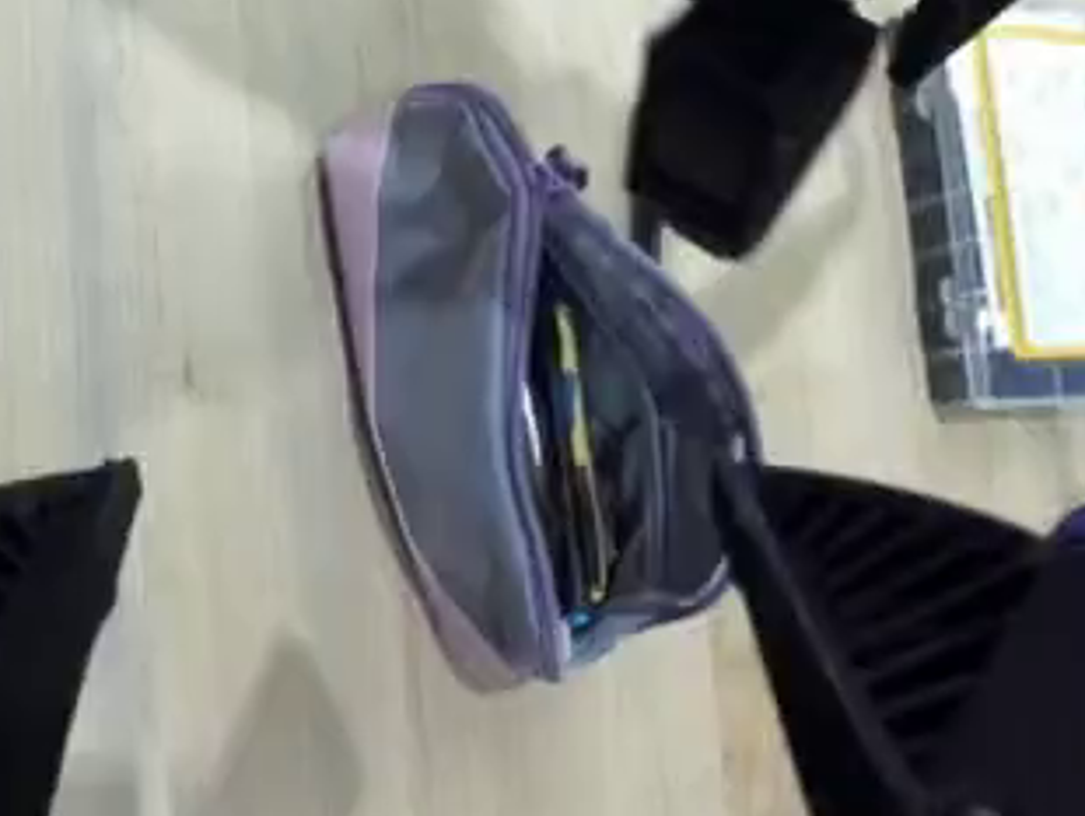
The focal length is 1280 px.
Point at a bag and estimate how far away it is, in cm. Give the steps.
Position in the image: (575, 313)
Opposite edges: (399, 100), (646, 630)
Size in pixels = sqrt((646 - 399)**2 + (630 - 100)**2) = 585 px
Actual size ~ 21.4 cm
Depth = focal length * actual size / size in pixels = 1280 * 21.4 / 585 = 46.8 cm
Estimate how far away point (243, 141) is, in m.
0.49
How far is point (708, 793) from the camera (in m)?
0.52
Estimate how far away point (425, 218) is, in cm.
44.9
